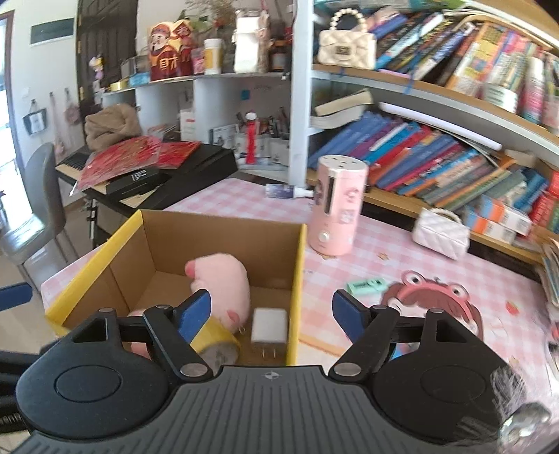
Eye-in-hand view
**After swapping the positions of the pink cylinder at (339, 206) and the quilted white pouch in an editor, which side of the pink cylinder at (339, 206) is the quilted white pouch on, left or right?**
left

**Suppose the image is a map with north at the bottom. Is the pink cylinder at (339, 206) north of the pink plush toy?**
no

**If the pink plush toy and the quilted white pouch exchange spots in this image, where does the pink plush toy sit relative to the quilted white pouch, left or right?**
right

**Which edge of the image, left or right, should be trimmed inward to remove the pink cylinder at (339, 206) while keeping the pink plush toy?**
right

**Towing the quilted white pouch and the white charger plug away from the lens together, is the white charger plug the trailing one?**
yes

